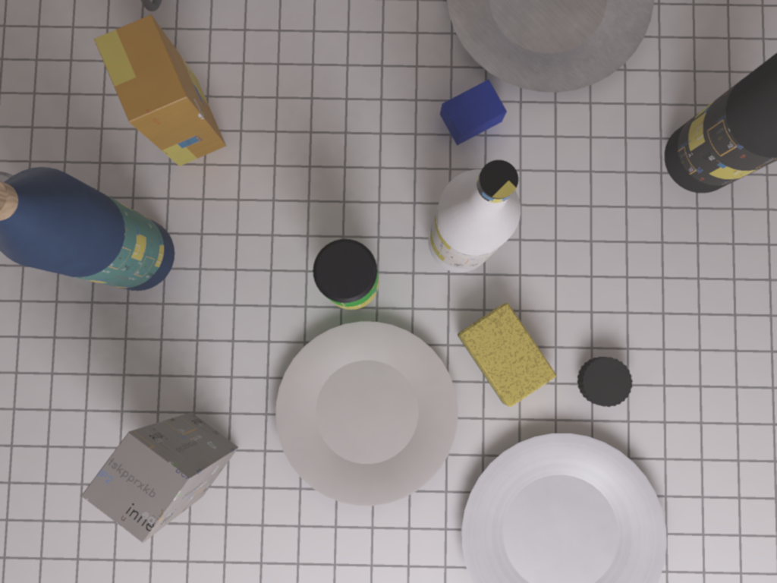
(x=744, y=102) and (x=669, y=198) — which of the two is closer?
(x=744, y=102)

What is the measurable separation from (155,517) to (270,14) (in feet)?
1.954

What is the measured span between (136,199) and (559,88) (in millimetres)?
525

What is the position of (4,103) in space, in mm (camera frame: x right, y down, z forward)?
(-469, -229, 845)

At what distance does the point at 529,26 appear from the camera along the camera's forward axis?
2.776 feet

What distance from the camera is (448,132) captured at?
839 mm

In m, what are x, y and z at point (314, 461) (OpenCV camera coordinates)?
(-0.085, 0.196, 0.795)

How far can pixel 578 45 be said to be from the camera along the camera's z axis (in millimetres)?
844

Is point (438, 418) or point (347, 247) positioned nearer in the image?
point (347, 247)

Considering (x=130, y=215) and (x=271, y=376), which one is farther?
(x=271, y=376)

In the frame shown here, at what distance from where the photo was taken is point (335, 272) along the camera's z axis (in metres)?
0.703

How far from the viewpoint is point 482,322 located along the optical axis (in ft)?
2.555

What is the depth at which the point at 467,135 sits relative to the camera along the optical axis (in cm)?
81.4

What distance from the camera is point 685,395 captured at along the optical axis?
812mm

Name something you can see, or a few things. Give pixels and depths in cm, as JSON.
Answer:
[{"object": "cap", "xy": [605, 381], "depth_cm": 78.8}, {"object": "block", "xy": [473, 111], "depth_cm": 80.2}]

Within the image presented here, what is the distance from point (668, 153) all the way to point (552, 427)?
352 millimetres

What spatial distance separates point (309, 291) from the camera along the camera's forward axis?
824mm

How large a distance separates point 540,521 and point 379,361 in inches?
10.25
